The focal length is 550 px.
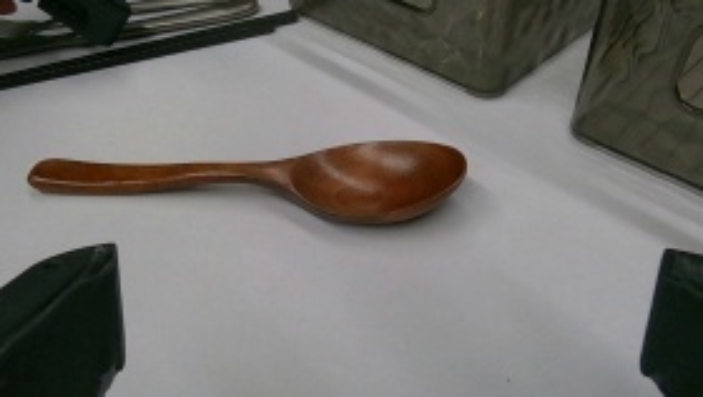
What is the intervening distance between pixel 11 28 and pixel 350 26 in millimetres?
222

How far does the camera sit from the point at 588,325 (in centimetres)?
16.8

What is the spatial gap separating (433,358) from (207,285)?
0.268 feet

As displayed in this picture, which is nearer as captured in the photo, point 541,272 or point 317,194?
point 541,272

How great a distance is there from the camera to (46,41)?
326mm

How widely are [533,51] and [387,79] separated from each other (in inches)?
2.67

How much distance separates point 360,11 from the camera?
0.284 m

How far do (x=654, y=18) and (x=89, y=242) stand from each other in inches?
8.54

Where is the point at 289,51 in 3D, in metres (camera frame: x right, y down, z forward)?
(-0.034, -0.079, 0.298)

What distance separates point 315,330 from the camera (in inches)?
6.82

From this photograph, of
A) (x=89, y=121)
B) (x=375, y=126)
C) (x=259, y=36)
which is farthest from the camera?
(x=259, y=36)

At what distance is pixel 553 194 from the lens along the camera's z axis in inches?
8.17

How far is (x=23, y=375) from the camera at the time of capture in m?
0.059

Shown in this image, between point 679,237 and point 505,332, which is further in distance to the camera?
point 679,237

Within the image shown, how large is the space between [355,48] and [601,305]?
18.3cm

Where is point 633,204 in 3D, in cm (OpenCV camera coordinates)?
(10.1, 0.2, 20.1)

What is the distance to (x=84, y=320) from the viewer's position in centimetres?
7.0

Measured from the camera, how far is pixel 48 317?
2.48 inches

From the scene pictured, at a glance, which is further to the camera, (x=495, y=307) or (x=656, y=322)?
(x=495, y=307)

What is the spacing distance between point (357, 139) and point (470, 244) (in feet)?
0.242

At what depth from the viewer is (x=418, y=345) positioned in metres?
0.167

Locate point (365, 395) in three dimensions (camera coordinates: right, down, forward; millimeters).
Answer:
(4, 57, 156)

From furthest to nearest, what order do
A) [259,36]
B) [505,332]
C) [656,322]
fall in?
[259,36]
[505,332]
[656,322]
